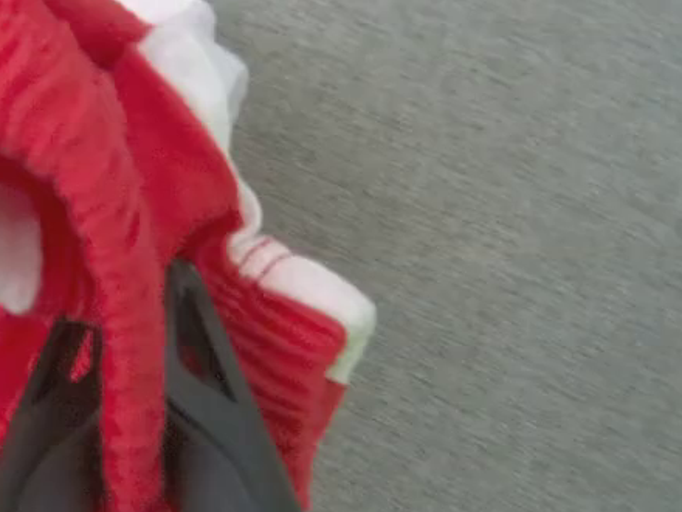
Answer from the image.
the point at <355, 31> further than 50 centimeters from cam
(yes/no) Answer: No.
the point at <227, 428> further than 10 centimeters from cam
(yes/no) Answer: No.
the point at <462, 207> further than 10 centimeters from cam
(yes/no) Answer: Yes.
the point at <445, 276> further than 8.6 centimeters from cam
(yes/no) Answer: Yes.
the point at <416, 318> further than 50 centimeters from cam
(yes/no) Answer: No.
